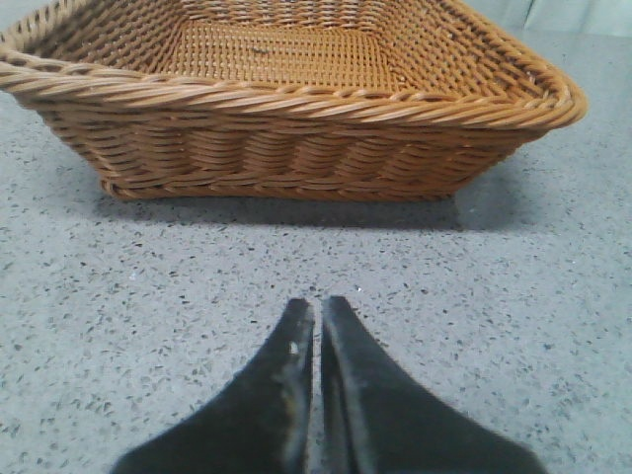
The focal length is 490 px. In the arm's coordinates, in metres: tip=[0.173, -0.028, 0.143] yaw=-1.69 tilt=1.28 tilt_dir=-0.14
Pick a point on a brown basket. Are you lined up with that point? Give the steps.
Brown basket: at (287, 138)
Spot straight below the gripper: (297, 440)
Error right in the picture ~ -0.012 m
Error up in the picture ~ 0.098 m
Picture right, in the arm's axes = (cos(yaw), sin(yaw)) = (cos(-1.69), sin(-1.69)) = (-0.119, -0.993)
Picture up, in the arm's axes = (-sin(yaw), cos(yaw)) = (0.993, -0.119)
Move = error right * picture right + error up * picture up = -0.012 * (-0.119, -0.993) + 0.098 * (0.993, -0.119) = (0.099, 0.000) m
New position = tip + move = (0.173, -0.028) + (0.099, 0.000) = (0.272, -0.028) m
Distance to move = sqrt(0.099**2 + 0.000**2) = 0.099 m
Lined up (within 0.02 m)? 0.099 >= 0.02, so no
